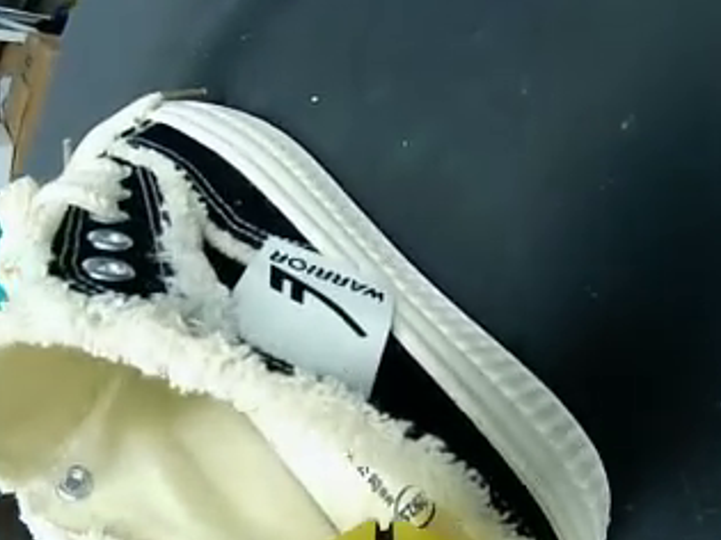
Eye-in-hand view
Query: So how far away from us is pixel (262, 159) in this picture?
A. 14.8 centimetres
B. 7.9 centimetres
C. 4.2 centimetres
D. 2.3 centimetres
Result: A
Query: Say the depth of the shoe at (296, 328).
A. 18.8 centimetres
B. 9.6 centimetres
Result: B
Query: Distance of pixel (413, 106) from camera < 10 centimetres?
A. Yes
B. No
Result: B
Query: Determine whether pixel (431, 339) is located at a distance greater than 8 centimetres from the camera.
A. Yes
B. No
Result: A
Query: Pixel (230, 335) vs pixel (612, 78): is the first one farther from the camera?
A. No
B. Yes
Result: A
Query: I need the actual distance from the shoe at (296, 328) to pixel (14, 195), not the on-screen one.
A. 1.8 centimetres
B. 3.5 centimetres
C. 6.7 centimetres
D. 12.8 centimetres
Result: D
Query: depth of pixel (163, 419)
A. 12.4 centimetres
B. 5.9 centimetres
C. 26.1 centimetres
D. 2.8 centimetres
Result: A
